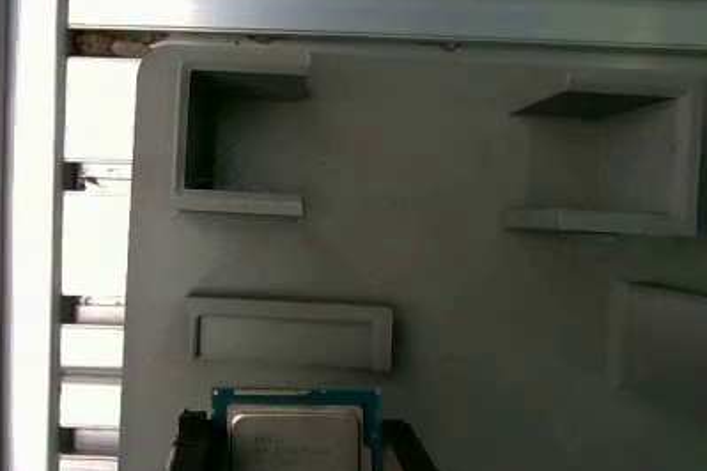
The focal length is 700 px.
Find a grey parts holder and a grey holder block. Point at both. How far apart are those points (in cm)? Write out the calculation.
Grey parts holder: at (220, 94), depth ≈ 19.7 cm
Grey holder block: at (275, 333), depth ≈ 19.4 cm
Gap across the image ≈ 6.8 cm
Depth gap = 19.7 - 19.4 = 0.3 cm
Straight-line distance = √(gap across the image² + depth gap²) = √(6.8² + 0.3²) = 6.8 cm
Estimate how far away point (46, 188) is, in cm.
21.0
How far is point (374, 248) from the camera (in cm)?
20.3
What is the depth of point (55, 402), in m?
0.213
